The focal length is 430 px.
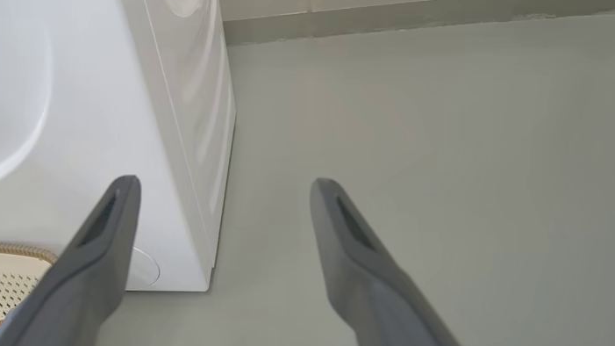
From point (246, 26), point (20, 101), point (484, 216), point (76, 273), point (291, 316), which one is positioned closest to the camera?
point (76, 273)

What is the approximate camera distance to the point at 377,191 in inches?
27.39

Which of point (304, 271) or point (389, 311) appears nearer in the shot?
point (389, 311)

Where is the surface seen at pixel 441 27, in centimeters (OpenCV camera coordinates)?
(31.4, -34.7, 108.6)

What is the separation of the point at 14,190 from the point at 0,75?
0.448 feet

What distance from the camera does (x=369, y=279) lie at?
3.26 inches

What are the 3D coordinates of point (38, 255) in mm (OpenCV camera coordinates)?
(-310, 101, 463)

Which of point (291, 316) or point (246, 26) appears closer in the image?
point (291, 316)

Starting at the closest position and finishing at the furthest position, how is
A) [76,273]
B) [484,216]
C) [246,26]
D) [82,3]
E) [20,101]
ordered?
1. [76,273]
2. [82,3]
3. [20,101]
4. [484,216]
5. [246,26]

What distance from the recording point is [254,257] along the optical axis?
0.611m

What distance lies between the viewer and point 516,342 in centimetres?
53.0

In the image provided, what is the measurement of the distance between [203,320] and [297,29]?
757 millimetres

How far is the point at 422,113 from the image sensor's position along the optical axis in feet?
2.747

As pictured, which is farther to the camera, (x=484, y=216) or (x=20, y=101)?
(x=484, y=216)

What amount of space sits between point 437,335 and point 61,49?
337 millimetres

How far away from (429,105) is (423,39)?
0.269 m

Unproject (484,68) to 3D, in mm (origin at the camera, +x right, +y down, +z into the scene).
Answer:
(348, -213, 941)

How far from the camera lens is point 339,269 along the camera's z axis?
92mm

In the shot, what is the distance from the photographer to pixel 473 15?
1075mm

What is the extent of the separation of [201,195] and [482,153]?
462 millimetres

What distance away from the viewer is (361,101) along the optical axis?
873 mm

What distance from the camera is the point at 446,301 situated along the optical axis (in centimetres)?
56.4
